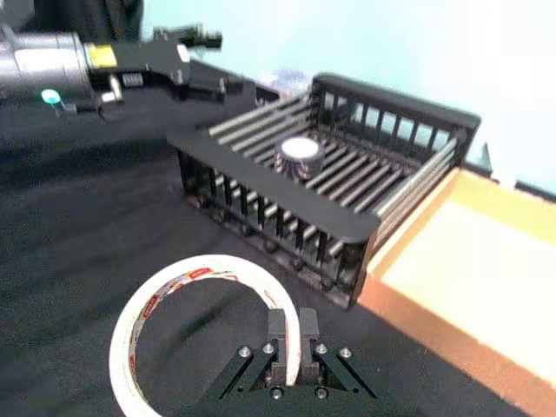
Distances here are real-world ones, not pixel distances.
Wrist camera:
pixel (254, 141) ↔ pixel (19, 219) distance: 26.4 centimeters
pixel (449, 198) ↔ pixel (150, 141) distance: 40.6 centimeters
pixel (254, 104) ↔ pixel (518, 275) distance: 46.5 centimeters
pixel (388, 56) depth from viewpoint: 48.9 centimeters
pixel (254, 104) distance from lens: 60.2 centimeters
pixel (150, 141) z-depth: 49.3 centimeters
